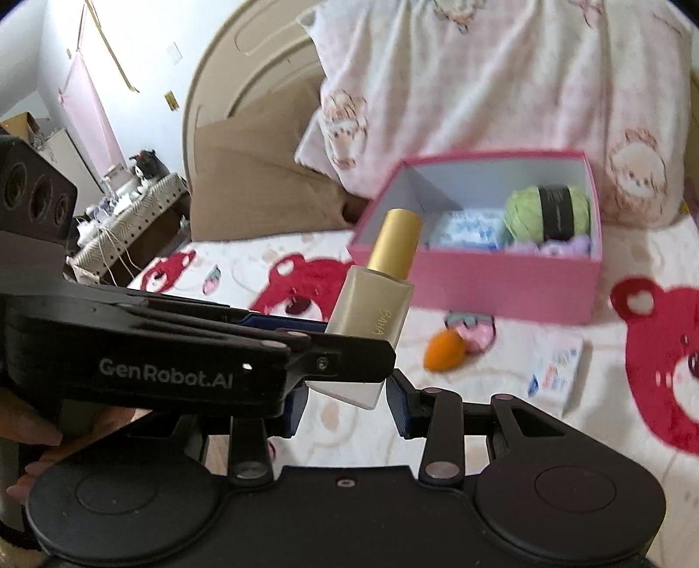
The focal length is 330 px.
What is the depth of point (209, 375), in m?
0.07
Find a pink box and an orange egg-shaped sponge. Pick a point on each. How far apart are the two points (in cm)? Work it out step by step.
Pink box: at (520, 286), depth ~ 29.9 cm
Orange egg-shaped sponge: at (445, 351), depth ~ 33.4 cm
Offset across the image ~ 9.9 cm
Depth offset = 33.4 - 29.9 = 3.5 cm
Straight-line distance = sqrt(offset across the image**2 + depth offset**2) = sqrt(9.9**2 + 3.5**2) = 10.5 cm
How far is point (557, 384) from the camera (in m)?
0.26
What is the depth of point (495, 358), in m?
0.33
